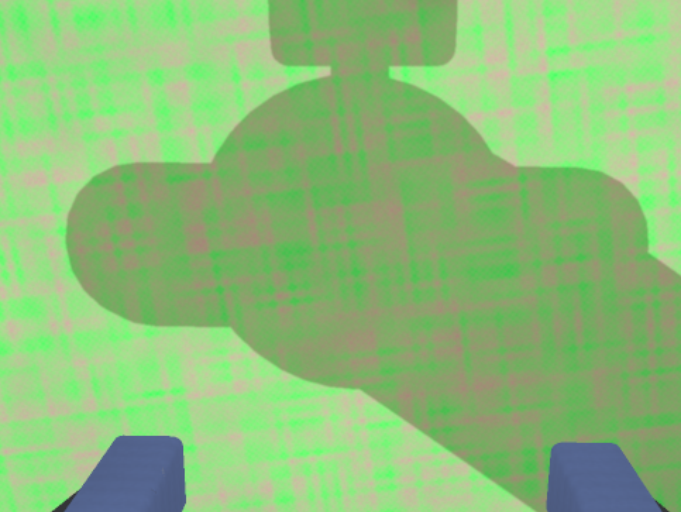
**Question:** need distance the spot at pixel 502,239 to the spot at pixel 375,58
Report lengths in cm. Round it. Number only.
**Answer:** 6

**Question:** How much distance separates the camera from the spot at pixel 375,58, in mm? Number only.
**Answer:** 179

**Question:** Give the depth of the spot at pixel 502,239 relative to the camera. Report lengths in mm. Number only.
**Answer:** 189

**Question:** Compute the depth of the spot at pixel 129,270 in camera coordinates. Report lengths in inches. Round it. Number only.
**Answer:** 8

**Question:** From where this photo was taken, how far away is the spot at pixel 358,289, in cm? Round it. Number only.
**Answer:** 19

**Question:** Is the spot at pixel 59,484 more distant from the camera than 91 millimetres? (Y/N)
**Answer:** Y

